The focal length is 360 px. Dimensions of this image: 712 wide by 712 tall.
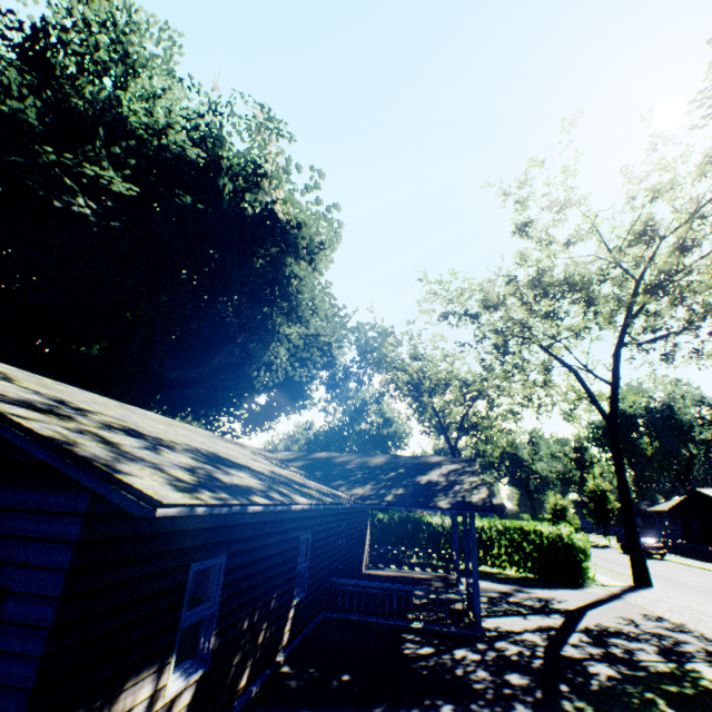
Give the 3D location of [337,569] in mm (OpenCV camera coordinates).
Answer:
(-711, 8257, 13797)

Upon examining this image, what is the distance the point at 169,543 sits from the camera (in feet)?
15.9

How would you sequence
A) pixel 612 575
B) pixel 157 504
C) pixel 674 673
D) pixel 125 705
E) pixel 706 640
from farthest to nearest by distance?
pixel 612 575 > pixel 706 640 > pixel 674 673 > pixel 125 705 > pixel 157 504

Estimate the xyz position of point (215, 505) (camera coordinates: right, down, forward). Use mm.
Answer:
(-1479, 1573, 3742)

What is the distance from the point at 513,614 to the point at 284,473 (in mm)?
10602

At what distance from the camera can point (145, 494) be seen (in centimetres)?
297

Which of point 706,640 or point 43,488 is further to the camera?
point 706,640

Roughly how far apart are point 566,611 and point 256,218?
72.4 feet

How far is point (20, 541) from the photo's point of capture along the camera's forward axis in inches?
145

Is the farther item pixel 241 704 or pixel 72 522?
pixel 241 704

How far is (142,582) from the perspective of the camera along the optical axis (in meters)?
4.39

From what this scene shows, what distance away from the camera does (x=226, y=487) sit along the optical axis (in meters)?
4.59

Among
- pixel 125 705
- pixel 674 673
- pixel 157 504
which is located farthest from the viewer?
pixel 674 673

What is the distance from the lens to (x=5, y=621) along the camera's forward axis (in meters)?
3.39

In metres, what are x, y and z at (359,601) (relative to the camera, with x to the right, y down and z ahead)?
(0.15, 9.28, 13.47)

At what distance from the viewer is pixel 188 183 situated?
58.0 ft

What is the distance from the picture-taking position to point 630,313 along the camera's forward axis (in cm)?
2153

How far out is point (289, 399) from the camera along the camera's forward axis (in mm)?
26172

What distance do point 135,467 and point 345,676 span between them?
25.2ft

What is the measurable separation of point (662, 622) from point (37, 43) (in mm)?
34113

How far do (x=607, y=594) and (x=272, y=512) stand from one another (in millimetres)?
18999

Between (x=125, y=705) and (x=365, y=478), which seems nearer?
(x=125, y=705)

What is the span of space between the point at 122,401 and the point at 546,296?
25373 millimetres
